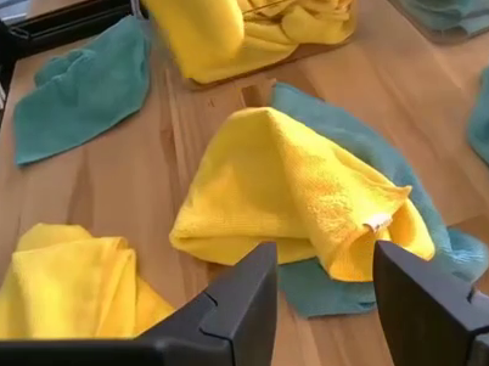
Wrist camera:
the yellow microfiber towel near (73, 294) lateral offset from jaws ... Left: 19 cm
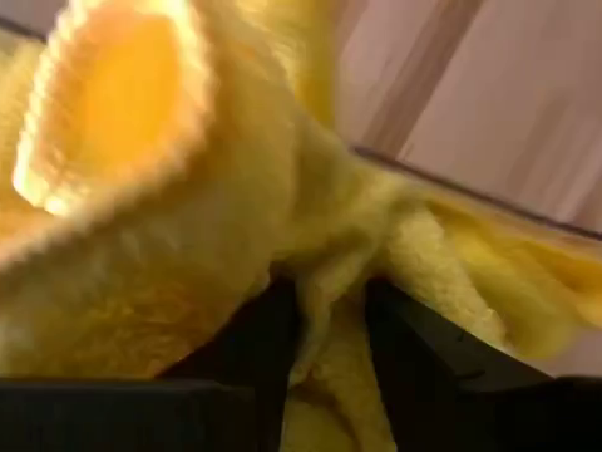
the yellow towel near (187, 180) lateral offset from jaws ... Left: 3 cm
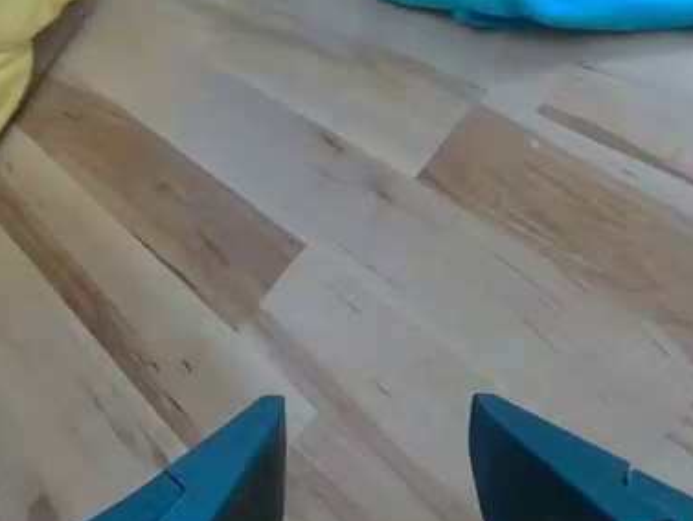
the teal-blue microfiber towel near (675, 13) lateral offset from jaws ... Right: 11 cm
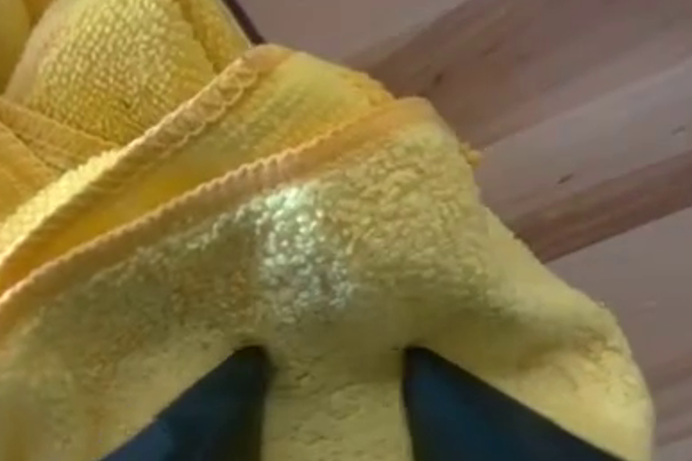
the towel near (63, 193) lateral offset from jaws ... Left: 5 cm
